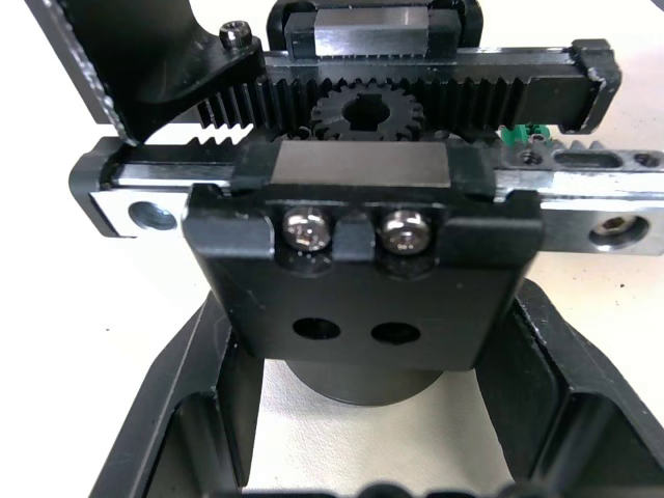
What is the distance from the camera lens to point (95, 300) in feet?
0.374

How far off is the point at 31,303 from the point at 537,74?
5.41 inches

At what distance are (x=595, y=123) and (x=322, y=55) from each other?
0.180 ft

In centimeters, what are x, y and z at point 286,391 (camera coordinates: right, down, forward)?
(-1.1, 3.5, 9.7)

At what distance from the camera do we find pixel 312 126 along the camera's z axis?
0.067 meters

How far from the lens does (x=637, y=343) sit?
9.8 cm

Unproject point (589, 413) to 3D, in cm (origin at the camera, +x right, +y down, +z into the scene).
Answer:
(3.6, 2.4, 5.8)

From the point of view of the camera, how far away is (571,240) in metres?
0.063

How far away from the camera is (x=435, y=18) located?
71 millimetres

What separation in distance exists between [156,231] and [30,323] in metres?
0.077

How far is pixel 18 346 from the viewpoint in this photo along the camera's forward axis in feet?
0.353

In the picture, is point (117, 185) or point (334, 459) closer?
point (117, 185)

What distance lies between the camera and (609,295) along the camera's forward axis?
10.5 centimetres

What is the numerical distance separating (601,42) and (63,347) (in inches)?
5.50

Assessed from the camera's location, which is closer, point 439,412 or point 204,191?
point 204,191

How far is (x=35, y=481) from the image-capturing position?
87 millimetres

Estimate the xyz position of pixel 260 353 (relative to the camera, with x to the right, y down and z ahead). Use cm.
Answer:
(-1.2, 1.8, 6.7)

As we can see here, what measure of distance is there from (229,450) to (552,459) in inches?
1.98

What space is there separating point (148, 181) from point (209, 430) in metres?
0.038

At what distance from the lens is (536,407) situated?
6.4 cm
